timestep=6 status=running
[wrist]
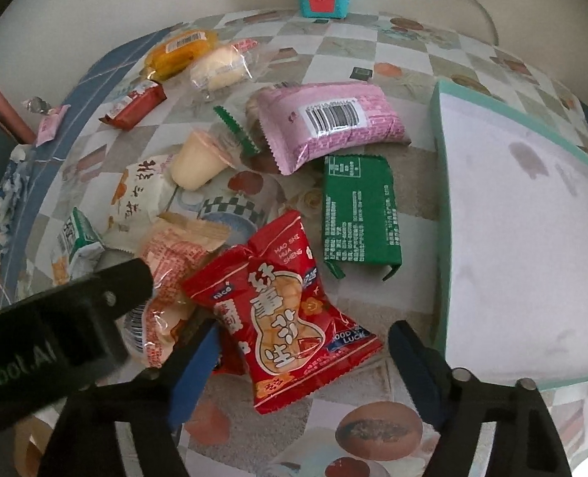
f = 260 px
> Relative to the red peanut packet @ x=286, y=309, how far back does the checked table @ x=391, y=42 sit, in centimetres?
Approximately 13.6 centimeters.
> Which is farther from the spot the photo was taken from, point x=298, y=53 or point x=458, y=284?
Point x=298, y=53.
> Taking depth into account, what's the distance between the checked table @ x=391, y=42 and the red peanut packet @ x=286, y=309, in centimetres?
Approximately 34.1 centimeters.
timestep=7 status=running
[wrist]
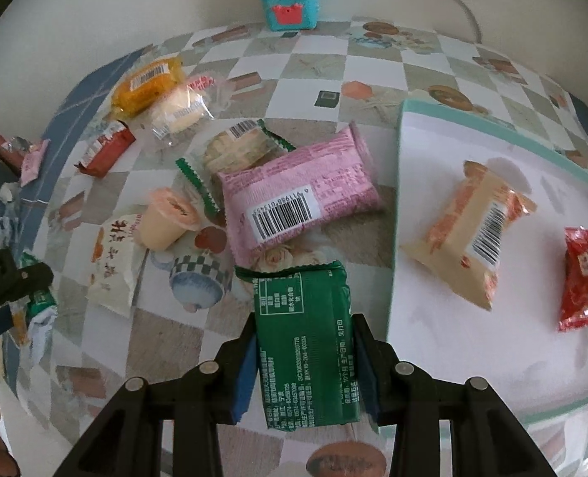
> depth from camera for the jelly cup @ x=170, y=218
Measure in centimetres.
Approximately 15.7 centimeters.
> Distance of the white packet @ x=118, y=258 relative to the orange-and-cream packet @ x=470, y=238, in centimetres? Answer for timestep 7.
Approximately 24.3 centimeters.
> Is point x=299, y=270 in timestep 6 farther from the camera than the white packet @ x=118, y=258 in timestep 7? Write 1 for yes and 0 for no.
0
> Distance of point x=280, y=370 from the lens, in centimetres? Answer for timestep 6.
Approximately 10.3 centimeters.
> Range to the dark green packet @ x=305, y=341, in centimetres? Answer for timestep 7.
Approximately 10.0 centimeters.
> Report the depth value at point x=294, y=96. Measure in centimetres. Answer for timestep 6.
Approximately 13.8 centimeters.
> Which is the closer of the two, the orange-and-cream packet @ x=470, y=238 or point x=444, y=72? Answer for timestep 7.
The orange-and-cream packet @ x=470, y=238.
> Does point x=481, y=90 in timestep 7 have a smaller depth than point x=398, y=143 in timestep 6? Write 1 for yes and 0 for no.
0
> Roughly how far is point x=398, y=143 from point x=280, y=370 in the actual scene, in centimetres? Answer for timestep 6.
Approximately 17.6 centimeters.
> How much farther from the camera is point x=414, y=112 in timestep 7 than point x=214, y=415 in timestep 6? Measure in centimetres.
5.4 centimeters.
